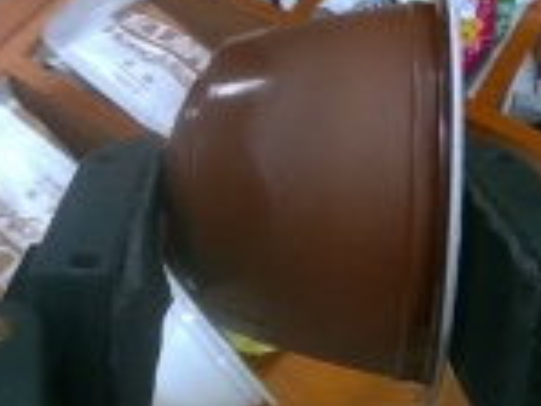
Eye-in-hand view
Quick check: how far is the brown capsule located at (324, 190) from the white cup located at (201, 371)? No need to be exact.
111 mm.
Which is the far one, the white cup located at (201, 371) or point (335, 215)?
The white cup located at (201, 371).
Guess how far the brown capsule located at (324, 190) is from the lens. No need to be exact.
88 mm.
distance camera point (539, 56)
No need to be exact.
279 mm.
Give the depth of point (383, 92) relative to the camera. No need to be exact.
89 mm.
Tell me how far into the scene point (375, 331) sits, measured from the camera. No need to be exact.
91 mm.
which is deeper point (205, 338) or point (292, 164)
Point (205, 338).
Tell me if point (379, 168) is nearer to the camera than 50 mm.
No.
